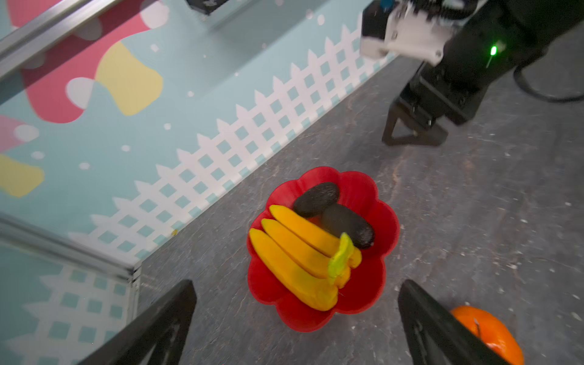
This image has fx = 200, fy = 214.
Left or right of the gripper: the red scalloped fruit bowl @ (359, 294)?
Compared with the jaws, the red scalloped fruit bowl @ (359, 294) is off to the right.
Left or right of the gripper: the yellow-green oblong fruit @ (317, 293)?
Compared with the jaws, the yellow-green oblong fruit @ (317, 293) is off to the right.
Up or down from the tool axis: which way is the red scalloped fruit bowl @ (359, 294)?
For pointing at the red scalloped fruit bowl @ (359, 294), the required vertical shift in the gripper frame is down.
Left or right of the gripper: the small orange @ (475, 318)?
Compared with the jaws, the small orange @ (475, 318) is off to the right.
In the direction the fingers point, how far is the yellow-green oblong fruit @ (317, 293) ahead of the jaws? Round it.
Depth-wise, along the approach, the yellow-green oblong fruit @ (317, 293) lies in front of the fingers by 11cm.
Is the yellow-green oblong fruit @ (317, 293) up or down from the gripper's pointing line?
In the gripper's own frame, pointing straight at the yellow-green oblong fruit @ (317, 293) requires the gripper to move down.
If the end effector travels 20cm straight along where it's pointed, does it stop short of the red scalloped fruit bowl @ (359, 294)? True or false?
False
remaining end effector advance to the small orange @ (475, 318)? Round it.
Along the tool axis, the small orange @ (475, 318) sits beyond the tool tip by 6cm.
